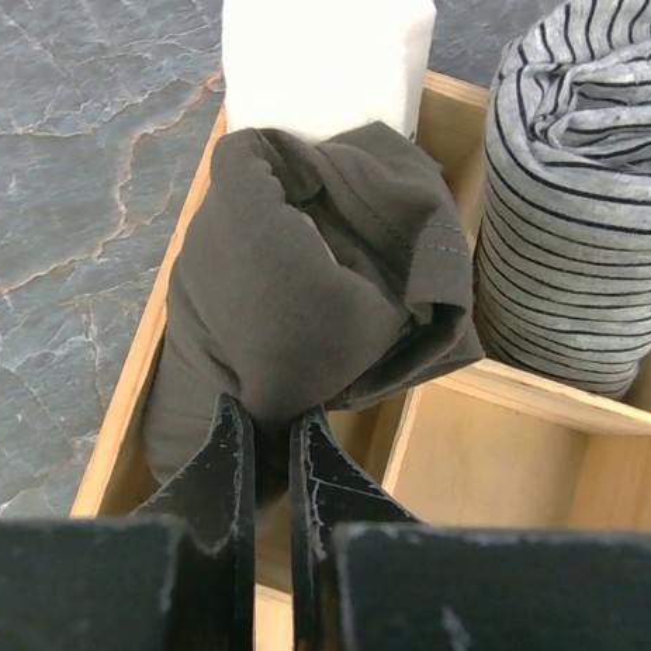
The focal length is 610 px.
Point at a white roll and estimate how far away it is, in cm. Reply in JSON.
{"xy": [332, 56], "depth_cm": 15.3}
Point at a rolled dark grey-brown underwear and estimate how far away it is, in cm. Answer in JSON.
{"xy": [311, 267], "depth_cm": 12.3}
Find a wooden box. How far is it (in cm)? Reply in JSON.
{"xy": [550, 398], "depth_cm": 18.0}
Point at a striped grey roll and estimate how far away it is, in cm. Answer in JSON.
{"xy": [620, 182], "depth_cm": 14.0}
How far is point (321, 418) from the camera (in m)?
0.123
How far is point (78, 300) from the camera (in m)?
0.217
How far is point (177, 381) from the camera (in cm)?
14.8
